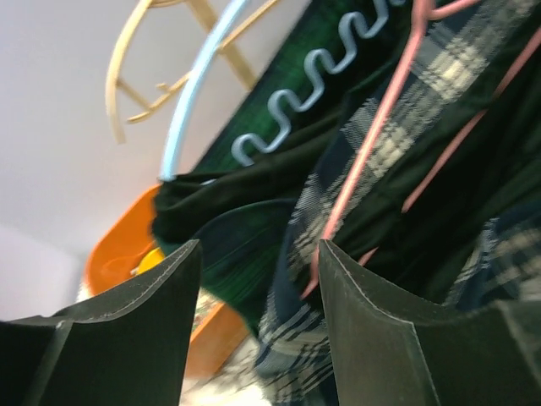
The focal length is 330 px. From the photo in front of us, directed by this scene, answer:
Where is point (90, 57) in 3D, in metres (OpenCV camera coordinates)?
(-0.304, -0.244, 0.545)

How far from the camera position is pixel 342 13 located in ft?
0.951

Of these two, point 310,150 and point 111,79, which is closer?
point 310,150

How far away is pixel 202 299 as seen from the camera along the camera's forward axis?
576mm

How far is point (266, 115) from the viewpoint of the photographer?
284 mm

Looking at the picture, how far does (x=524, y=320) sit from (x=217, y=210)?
0.718 feet

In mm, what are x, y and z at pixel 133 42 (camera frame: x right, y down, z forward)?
(-224, -261, 529)

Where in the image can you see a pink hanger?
(372, 144)

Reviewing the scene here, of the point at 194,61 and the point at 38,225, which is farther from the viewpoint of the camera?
the point at 38,225

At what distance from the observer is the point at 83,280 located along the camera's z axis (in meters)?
1.008

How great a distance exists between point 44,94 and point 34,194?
0.304 meters

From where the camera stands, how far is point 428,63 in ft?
0.779

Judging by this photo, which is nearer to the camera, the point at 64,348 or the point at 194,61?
the point at 64,348

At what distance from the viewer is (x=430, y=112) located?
0.234m

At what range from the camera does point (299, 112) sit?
0.287 metres

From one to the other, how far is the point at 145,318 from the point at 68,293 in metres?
1.053

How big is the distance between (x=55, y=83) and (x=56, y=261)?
1.931 ft

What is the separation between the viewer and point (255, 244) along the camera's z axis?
26.7 centimetres
